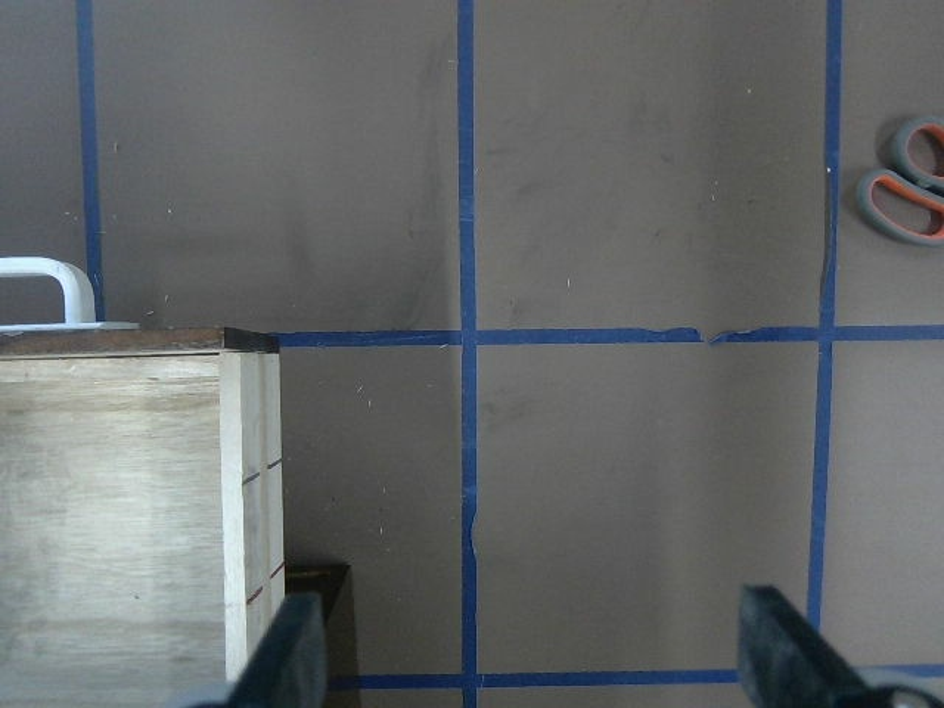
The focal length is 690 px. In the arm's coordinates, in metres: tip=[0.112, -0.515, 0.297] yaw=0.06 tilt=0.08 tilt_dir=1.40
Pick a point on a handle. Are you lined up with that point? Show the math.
Handle: pixel (77, 288)
Where the gripper would land: (489, 430)
Gap right in the picture ≈ -0.186 m
Gap up in the picture ≈ 0.089 m
Picture right, in the arm's axes = (cos(yaw), sin(yaw)) = (cos(0.06), sin(0.06)) = (0.998, 0.060)
Picture up, in the arm's axes = (-sin(yaw), cos(yaw)) = (-0.060, 0.998)
Move = gap right * picture right + gap up * picture up = -0.186 * (0.998, 0.060) + 0.089 * (-0.060, 0.998) = (-0.191, 0.078) m
Goal = tip + move = (0.112, -0.515) + (-0.191, 0.078) = (-0.079, -0.437) m
Length of the move = sqrt((-0.191)^2 + 0.078^2) = 0.206 m
Lined up (within 0.02 m)? 0.206 >= 0.02, so no
